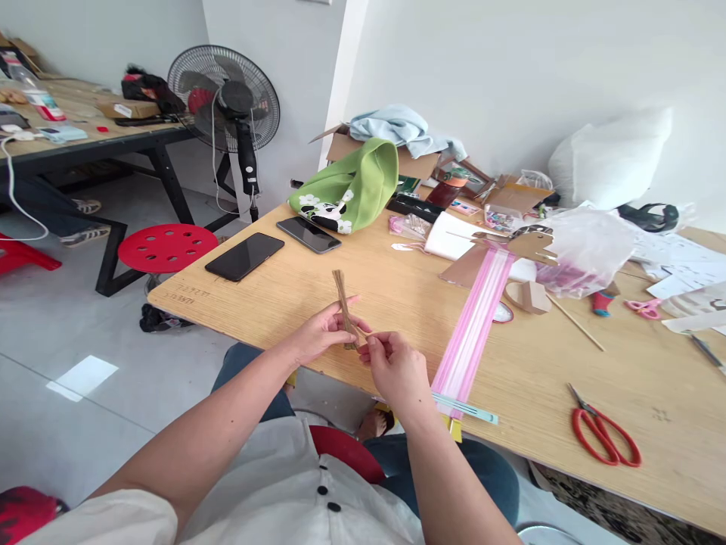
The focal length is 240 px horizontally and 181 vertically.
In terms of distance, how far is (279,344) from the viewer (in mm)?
302

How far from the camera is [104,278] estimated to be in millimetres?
904

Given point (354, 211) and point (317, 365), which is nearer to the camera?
point (317, 365)

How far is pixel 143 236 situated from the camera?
753 mm

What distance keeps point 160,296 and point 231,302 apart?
0.388 feet

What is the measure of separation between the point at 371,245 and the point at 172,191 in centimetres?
109.8

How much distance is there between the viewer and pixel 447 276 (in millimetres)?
568

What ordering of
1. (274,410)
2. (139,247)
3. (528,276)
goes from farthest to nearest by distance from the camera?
(139,247)
(528,276)
(274,410)

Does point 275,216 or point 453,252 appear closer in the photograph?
point 275,216

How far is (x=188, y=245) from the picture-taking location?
0.775 m

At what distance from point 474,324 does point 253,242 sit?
181.3 cm

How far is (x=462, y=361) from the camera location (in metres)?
0.385

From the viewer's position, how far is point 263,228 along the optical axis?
52.1cm

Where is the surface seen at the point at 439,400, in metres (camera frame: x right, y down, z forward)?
(0.103, 0.234, 0.354)

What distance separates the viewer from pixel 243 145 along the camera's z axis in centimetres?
86.1

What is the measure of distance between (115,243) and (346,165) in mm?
1080

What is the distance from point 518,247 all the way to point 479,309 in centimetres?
15.6

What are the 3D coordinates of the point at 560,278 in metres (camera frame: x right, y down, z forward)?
(0.441, 0.017, 0.633)

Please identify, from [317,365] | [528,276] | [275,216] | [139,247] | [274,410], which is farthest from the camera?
[139,247]

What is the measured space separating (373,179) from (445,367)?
0.489 meters

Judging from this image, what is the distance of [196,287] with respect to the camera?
0.377 meters

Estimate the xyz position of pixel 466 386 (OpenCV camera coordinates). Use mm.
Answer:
(144, 216, 373)

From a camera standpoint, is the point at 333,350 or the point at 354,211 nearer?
the point at 333,350
